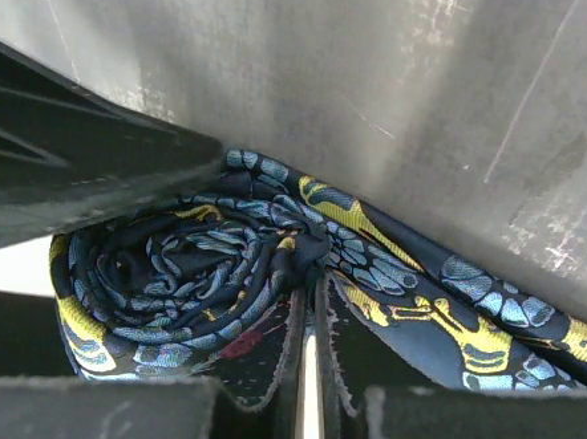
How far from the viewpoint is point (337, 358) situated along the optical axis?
0.086 meters

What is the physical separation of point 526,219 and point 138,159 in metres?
0.083

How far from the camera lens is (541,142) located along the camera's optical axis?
0.094 m

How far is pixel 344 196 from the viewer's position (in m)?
0.127

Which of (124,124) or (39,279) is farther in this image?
(39,279)

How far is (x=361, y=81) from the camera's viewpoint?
10.7 cm

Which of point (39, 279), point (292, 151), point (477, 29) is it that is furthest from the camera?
point (39, 279)

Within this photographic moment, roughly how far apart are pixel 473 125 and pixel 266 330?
5.7cm

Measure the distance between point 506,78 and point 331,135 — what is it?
0.139 feet

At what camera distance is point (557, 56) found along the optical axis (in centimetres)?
8.3

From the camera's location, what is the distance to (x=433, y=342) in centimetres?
12.5

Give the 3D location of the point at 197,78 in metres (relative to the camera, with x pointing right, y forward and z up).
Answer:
(-0.024, 0.132, 0.035)

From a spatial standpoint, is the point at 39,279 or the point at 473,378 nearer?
the point at 473,378

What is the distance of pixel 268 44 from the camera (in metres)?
0.113

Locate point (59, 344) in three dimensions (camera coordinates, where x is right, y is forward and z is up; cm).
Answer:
(-6.9, 15.8, -3.7)

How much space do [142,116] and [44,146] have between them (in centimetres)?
2.4

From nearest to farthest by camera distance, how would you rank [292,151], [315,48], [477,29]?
[477,29]
[315,48]
[292,151]

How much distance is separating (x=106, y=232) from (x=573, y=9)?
0.122 m

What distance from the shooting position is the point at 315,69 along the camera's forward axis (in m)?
0.111

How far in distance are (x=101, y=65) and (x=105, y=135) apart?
47 mm

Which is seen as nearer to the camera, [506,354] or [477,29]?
[477,29]

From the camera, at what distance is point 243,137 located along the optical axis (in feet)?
0.448

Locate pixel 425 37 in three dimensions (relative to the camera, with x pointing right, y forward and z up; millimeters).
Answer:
(24, 94, 34)
